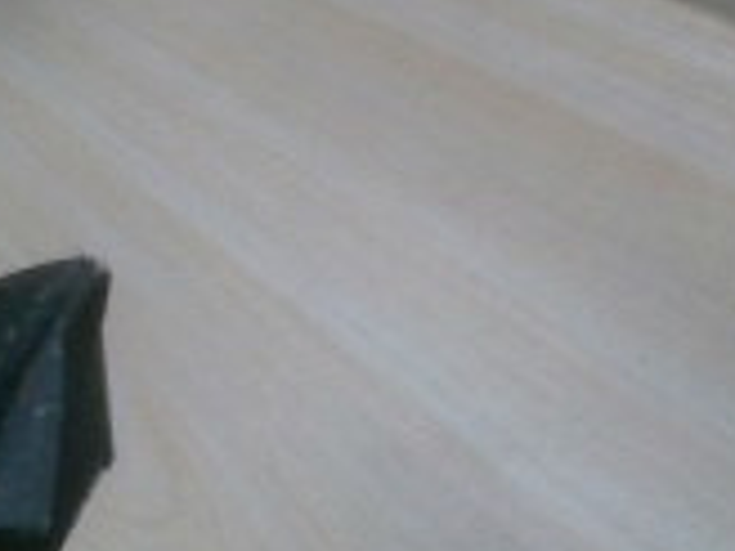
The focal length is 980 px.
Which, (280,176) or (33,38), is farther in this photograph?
(33,38)

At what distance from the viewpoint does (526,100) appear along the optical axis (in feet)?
0.77

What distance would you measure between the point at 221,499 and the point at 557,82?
127 millimetres

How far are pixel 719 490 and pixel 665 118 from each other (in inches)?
3.66

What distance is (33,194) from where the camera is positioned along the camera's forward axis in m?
0.25

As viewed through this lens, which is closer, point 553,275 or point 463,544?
point 463,544

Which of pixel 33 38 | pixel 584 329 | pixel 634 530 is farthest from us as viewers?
pixel 33 38

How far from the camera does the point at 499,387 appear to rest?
184mm

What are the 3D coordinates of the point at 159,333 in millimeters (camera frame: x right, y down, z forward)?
(-45, 12, 211)

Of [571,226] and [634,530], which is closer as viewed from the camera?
[634,530]

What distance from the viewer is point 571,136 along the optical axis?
223mm

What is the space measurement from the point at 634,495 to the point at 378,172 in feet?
0.32

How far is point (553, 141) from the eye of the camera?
22.3cm

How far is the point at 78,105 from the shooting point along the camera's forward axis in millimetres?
274

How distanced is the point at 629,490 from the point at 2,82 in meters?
0.22

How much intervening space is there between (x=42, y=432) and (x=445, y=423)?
0.11 meters

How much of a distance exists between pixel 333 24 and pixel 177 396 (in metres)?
0.12

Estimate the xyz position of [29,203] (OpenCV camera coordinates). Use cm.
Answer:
(-8.7, -1.9, 25.1)

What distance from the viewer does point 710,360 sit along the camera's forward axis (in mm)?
177

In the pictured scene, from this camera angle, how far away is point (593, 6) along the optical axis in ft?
0.82

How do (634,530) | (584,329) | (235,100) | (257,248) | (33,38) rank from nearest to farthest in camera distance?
(634,530)
(584,329)
(257,248)
(235,100)
(33,38)

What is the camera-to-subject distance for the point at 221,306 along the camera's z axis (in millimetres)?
212

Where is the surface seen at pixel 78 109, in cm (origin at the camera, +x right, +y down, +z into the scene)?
(-8.1, -4.6, 27.2)
